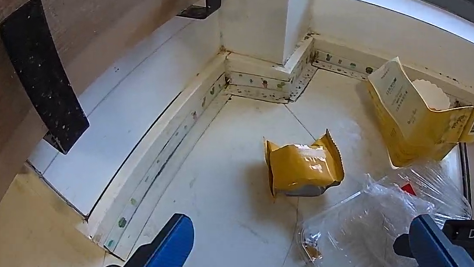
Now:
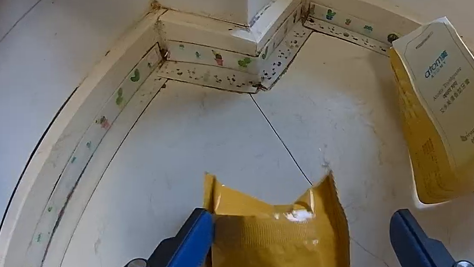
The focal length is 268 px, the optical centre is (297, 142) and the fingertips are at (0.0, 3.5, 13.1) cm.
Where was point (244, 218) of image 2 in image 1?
[288, 146]
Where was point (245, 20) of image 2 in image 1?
[281, 60]
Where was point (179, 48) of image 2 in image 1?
[238, 76]
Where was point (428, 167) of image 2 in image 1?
[394, 144]
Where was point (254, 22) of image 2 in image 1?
[286, 62]
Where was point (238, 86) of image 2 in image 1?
[277, 99]
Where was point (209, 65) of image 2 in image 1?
[258, 87]
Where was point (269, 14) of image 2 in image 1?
[294, 57]
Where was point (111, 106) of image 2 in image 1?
[199, 106]
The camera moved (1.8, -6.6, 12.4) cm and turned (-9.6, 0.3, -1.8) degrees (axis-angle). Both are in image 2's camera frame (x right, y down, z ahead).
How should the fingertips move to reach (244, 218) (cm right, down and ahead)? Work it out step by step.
In image 1: (288, 146)
Lens distortion: small
Without the rotation = (288, 146) rotated by (9.6, -0.3, 1.8) degrees = (287, 100)
Disparity in y = 100 − 218 = -118 px
Pixels from centre = 100 − 142 = -42 px
Depth = (focal length × move down − pixels from centre × move ahead) / disparity = (268 × (-6.6) − (-42) × 12.4) / (-118) = (-1768.8 − (-520.8)) / (-118) = -1248 / (-118) = 10.6 cm
Right of the camera ≈ -2.2 cm
Down from the camera ≈ 3.2 cm
From the fingertips = (right, down, depth) − fingertips = (-2.2, 3.2, 10.6) − (0.0, 3.5, 13.1) = (-2.2, -0.3, -2.5) cm
Would the fingertips close on that exact spot? maybe
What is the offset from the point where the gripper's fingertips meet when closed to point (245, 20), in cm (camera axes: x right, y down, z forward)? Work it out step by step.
In image 1: (281, 60)
Lens distortion: too large to triangulate
Depth by eye ≈ 16.0 cm
Right of the camera ≈ -3.4 cm
Down from the camera ≈ -8.0 cm
From the fingertips = (right, down, depth) − fingertips = (-3.4, -8.0, 16.0) − (0.0, 3.5, 13.1) = (-3.4, -11.5, 2.9) cm
Would the fingertips close on that exact spot? no
